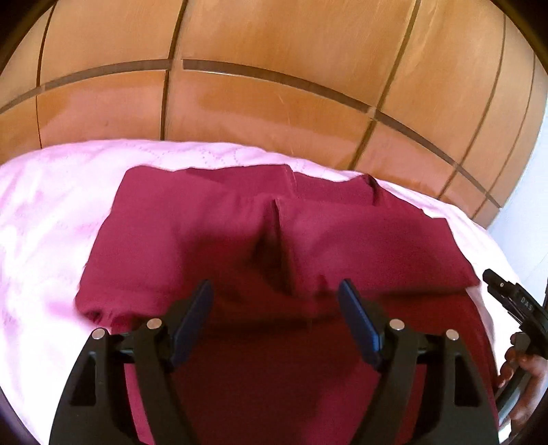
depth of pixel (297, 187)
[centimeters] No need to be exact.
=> Around 26 cm
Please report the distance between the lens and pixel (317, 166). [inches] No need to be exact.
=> Around 13 in
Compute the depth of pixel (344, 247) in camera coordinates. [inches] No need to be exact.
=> Around 7 in
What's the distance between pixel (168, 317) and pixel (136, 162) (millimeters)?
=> Around 246 mm
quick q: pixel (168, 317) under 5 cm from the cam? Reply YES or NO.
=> NO
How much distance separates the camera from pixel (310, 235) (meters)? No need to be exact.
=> Around 0.19 m
